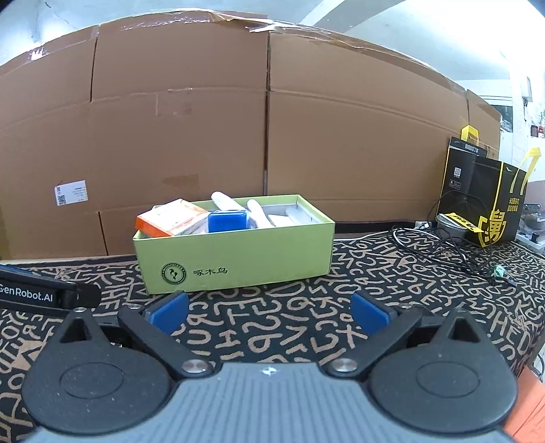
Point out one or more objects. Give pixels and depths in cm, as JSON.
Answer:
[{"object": "glossy blue plastic block", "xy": [227, 220], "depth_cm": 34.6}, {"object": "orange-and-white carton", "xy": [170, 218], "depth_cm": 34.4}]

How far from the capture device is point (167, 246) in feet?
0.998

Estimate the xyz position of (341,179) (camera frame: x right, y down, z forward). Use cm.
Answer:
(15.5, -11.4, 53.0)

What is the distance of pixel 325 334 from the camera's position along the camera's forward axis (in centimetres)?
25.8

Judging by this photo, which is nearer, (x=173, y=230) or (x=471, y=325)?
(x=471, y=325)

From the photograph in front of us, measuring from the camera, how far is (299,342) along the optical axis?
252mm

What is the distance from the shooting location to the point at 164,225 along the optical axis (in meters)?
0.322

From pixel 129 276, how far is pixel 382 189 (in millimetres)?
567

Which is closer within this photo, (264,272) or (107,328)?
(107,328)

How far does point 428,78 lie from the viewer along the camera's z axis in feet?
1.637

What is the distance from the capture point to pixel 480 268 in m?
0.379

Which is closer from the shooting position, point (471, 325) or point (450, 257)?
point (471, 325)

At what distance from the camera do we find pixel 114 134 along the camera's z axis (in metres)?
0.374

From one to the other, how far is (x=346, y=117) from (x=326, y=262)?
0.315 metres

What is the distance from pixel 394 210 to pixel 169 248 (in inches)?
21.36

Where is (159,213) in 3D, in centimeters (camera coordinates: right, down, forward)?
(-16.0, -2.6, 34.2)

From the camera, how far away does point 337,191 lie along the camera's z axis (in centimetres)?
53.7

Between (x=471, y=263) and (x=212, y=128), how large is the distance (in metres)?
0.582
